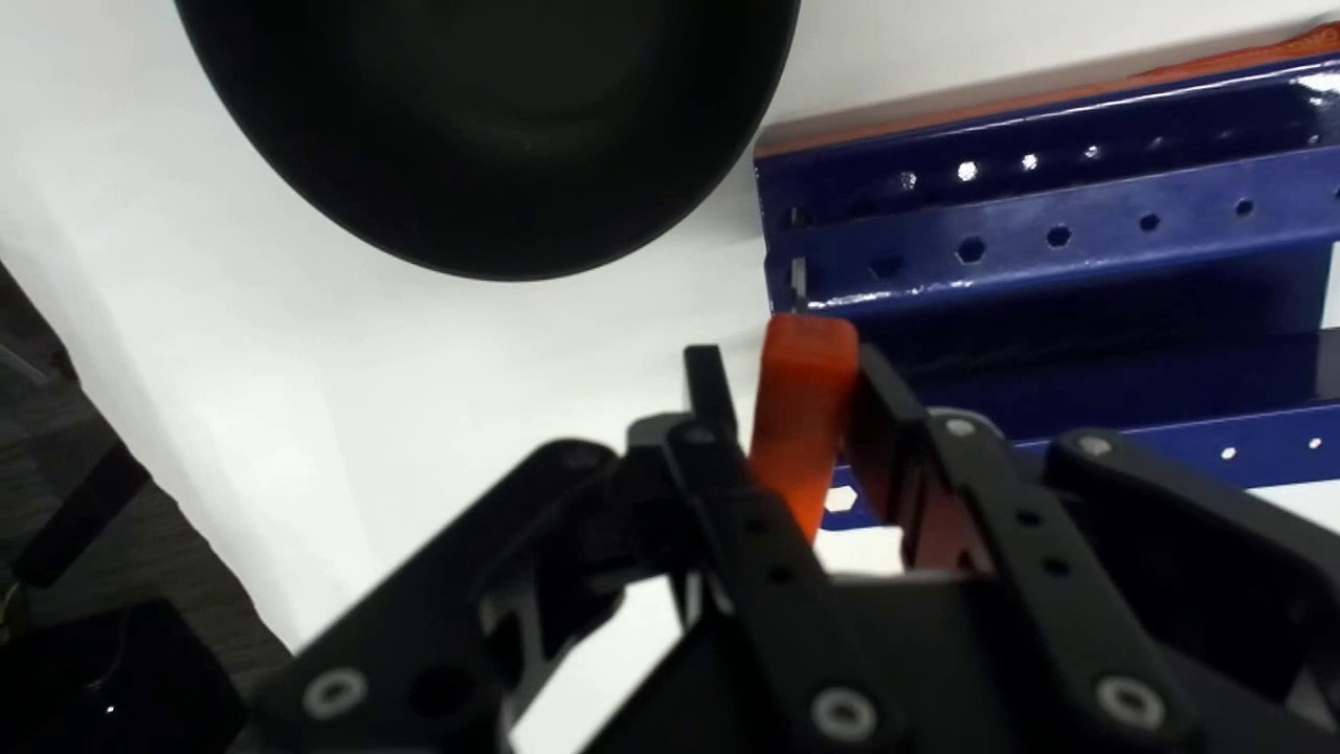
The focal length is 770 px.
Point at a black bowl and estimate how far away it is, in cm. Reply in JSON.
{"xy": [505, 132], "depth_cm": 29.7}
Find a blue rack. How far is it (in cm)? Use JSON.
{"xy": [1068, 249], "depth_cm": 23.7}
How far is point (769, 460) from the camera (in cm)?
15.6
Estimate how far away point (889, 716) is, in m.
0.07
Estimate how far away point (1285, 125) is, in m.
0.25
